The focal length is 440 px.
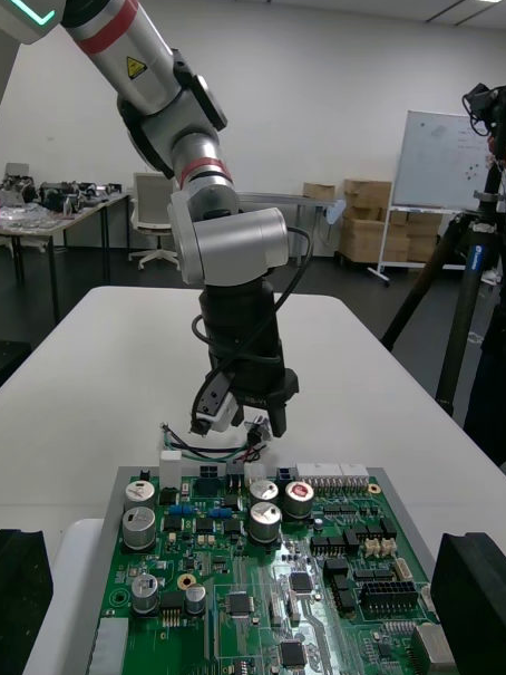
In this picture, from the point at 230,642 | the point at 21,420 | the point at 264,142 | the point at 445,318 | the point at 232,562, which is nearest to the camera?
the point at 230,642

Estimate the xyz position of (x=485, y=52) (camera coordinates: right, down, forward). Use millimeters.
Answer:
(2758, -3380, 5152)

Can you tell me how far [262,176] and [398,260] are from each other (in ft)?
6.344

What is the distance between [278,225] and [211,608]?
35.5 cm

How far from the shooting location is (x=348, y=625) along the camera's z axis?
21.3 centimetres

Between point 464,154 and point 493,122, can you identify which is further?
point 464,154

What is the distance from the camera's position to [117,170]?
5078 millimetres

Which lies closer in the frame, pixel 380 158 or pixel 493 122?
pixel 493 122

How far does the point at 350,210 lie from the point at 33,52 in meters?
3.961

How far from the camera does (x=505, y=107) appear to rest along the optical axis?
0.968 metres

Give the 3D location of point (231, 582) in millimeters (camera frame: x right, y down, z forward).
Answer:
(-11, 128, 228)

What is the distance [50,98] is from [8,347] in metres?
3.901

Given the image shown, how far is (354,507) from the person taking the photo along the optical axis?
286 millimetres

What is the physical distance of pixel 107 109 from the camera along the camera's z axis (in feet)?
16.016

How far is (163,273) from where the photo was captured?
4.596 m

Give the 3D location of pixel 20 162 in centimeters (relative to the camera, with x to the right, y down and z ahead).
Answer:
(-267.0, -201.5, 493.4)

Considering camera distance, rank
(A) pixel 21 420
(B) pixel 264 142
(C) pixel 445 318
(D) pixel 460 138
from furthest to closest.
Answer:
(B) pixel 264 142, (D) pixel 460 138, (C) pixel 445 318, (A) pixel 21 420

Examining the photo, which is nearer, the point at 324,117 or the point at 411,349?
the point at 411,349

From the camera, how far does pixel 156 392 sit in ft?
2.274

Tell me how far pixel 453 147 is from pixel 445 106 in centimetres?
112.0

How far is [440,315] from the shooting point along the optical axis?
4.007 meters

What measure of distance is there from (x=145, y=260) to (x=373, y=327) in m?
2.615

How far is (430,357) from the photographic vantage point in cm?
305.9
